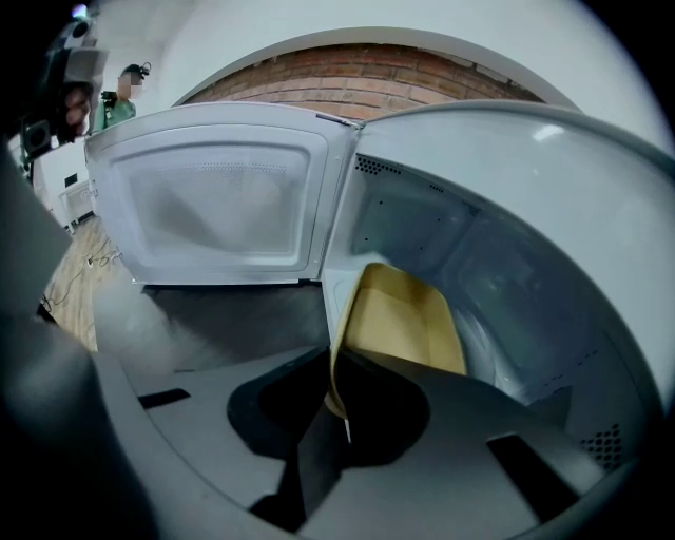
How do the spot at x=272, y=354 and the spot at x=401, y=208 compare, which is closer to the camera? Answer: the spot at x=272, y=354
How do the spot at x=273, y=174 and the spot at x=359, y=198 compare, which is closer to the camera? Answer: the spot at x=273, y=174
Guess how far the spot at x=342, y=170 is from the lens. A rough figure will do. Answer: 0.17 metres
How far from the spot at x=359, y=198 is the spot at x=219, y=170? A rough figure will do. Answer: 0.17 metres
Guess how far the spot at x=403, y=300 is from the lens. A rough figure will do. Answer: 0.19 metres
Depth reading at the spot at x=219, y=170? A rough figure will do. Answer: 0.14 metres
